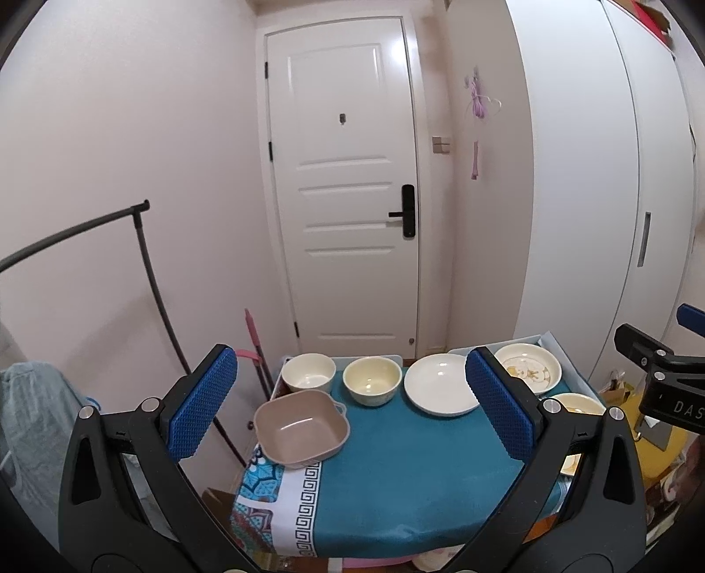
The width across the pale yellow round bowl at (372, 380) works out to 13.0 cm.
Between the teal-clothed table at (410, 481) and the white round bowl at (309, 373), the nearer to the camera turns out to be the teal-clothed table.
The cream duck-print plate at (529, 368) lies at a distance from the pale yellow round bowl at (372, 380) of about 38.5 cm.
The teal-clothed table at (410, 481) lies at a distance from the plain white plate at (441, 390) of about 23.5 cm.
